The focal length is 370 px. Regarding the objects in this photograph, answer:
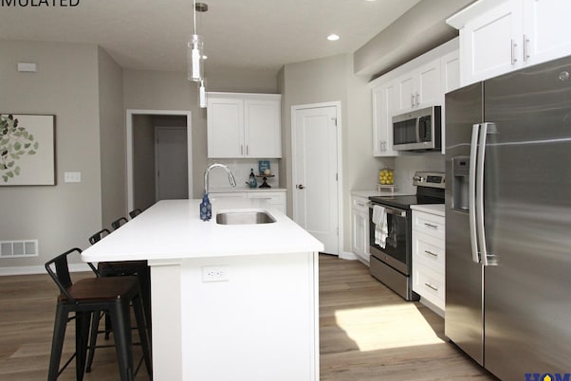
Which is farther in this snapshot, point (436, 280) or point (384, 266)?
point (384, 266)

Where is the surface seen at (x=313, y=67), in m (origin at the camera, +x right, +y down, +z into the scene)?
(0.39, -1.72, 5.17)

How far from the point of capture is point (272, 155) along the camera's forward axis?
18.8 feet

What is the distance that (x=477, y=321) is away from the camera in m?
2.18

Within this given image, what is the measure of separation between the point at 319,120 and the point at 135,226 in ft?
11.3

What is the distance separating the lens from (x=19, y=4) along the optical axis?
336 centimetres

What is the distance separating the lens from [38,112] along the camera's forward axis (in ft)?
14.4

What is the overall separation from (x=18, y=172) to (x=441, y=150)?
467cm

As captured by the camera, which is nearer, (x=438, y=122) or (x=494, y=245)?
(x=494, y=245)

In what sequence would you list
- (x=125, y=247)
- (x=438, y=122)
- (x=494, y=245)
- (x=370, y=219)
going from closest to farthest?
1. (x=125, y=247)
2. (x=494, y=245)
3. (x=438, y=122)
4. (x=370, y=219)

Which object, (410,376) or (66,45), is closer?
(410,376)

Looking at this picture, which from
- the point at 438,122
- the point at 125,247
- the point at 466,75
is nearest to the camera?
the point at 125,247

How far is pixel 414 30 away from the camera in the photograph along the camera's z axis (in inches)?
133

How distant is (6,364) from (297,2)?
139 inches

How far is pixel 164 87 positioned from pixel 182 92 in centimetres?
27

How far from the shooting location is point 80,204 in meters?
4.52

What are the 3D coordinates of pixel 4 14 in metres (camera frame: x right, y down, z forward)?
(-2.73, -1.71, 3.61)

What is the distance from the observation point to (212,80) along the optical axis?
19.3 feet

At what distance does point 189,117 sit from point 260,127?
113 cm

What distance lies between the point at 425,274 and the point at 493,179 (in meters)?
1.33

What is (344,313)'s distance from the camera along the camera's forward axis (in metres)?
3.13

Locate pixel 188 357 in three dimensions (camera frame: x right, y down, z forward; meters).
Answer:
(-0.43, 0.75, 1.65)

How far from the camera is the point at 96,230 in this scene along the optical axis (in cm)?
453
